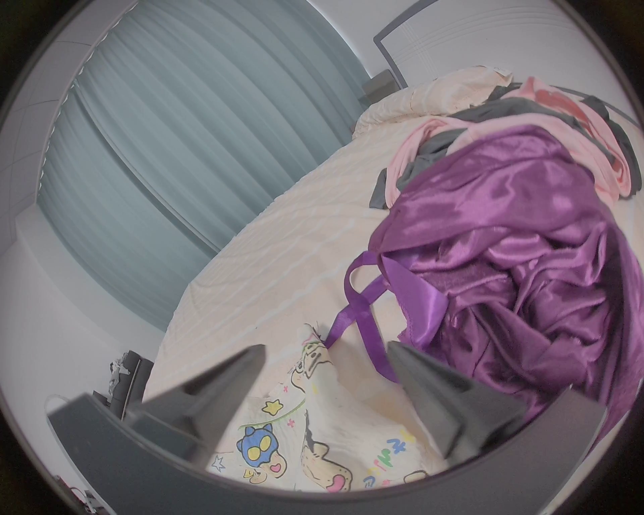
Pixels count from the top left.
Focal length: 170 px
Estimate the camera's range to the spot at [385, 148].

About 43.1 cm

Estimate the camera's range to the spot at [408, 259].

About 10.2 cm

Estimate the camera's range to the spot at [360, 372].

About 13.0 cm

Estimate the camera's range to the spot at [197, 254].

About 125.8 cm

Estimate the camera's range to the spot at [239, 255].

About 62.5 cm

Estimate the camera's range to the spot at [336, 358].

About 15.2 cm

